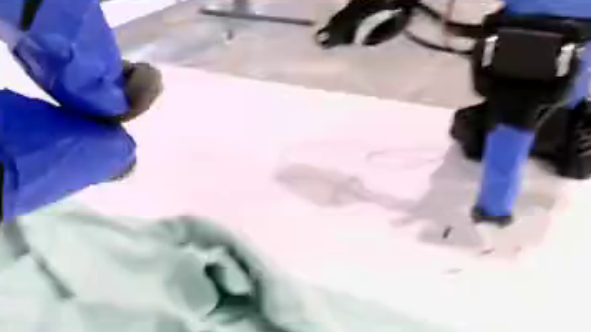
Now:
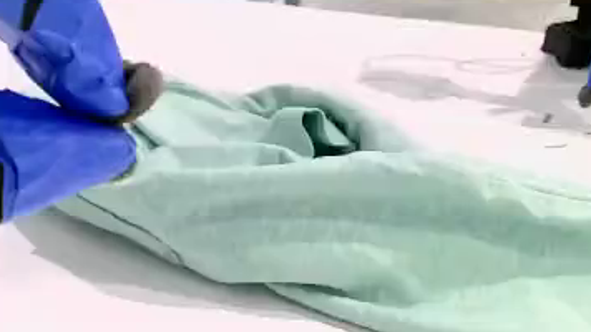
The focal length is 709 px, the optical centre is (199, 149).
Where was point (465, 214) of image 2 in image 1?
out of view
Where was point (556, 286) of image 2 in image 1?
out of view
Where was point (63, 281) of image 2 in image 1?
out of view
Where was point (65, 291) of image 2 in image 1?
out of view
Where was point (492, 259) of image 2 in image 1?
out of view
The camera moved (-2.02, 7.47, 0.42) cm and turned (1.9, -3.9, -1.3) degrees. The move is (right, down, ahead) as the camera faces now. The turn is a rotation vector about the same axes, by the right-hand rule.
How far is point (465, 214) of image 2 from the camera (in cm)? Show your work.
In image 1: out of view, so can't triangulate
Estimated depth ≈ 20.2 cm
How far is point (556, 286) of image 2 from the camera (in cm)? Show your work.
In image 1: out of view, so can't triangulate
Estimated depth ≈ 19.9 cm
